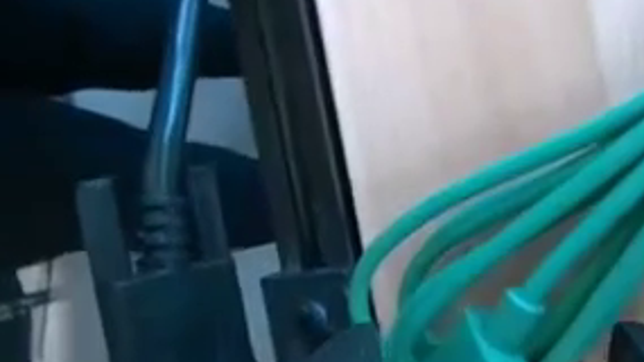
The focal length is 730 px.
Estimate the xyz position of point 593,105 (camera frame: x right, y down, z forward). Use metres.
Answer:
(0.035, -0.010, 0.092)

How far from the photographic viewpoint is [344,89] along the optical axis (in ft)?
0.392

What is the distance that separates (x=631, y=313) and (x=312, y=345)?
0.058 m

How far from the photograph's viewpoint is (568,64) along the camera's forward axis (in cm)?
9.3

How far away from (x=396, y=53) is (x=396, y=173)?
0.060 feet

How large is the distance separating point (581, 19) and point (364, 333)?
0.165 ft

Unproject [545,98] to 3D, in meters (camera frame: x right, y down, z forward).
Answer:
(0.030, -0.011, 0.096)

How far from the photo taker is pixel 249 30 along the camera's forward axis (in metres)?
0.131

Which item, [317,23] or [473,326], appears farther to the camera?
[317,23]

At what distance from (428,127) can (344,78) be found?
0.018m

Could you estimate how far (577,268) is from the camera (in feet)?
0.292

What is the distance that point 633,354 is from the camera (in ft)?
0.292

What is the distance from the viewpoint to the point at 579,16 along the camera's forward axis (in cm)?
9.1

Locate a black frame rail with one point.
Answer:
(267, 87)

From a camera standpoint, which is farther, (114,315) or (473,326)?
(114,315)

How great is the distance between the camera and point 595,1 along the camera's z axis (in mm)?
89

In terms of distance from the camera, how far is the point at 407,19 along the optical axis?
109 millimetres
